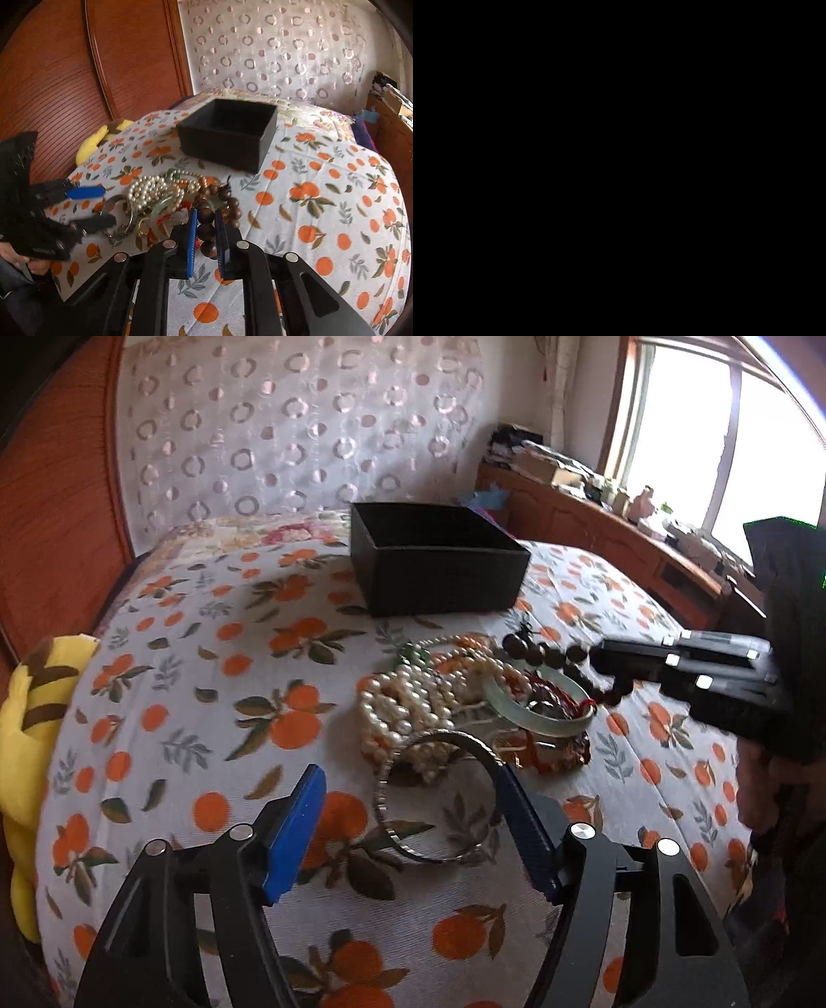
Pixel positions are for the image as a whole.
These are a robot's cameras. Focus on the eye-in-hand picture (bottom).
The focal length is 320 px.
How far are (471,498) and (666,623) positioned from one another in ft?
5.600

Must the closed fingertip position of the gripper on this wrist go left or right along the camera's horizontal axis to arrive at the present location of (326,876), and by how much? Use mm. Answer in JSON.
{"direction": "left", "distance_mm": 35}

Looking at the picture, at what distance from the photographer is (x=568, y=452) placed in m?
1.511

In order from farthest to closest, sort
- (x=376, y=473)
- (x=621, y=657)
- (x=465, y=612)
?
(x=376, y=473) → (x=465, y=612) → (x=621, y=657)

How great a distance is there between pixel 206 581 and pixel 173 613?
0.183 feet

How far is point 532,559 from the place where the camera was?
362 mm

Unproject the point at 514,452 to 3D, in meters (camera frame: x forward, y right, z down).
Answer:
(1.586, 0.674, -1.542)

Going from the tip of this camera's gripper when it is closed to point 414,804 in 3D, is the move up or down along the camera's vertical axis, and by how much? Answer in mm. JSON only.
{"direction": "down", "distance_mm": 19}

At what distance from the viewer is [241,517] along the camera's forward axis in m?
1.097

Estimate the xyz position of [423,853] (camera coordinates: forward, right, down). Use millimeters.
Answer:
(124, 5, 71)

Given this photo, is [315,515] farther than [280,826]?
Yes

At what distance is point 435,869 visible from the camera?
120mm

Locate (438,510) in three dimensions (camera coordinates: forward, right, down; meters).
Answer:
(0.292, 0.028, -0.184)

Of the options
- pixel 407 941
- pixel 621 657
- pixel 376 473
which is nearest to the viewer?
pixel 407 941

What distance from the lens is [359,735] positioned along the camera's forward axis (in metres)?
0.163

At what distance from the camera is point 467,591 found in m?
0.234

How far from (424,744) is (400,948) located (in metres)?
0.093

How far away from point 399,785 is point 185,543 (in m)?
1.248

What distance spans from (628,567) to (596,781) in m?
1.417

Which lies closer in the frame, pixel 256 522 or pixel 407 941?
pixel 407 941

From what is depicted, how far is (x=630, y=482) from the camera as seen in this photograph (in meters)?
1.313

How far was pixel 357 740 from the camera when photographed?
0.526 ft

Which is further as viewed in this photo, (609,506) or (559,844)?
(609,506)

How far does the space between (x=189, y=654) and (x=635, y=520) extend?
182.4 centimetres

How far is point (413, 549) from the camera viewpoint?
19.6 cm

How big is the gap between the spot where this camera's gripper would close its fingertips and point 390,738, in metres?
0.025

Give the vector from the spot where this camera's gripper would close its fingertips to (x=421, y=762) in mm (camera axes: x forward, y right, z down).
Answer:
(17, 5, 0)
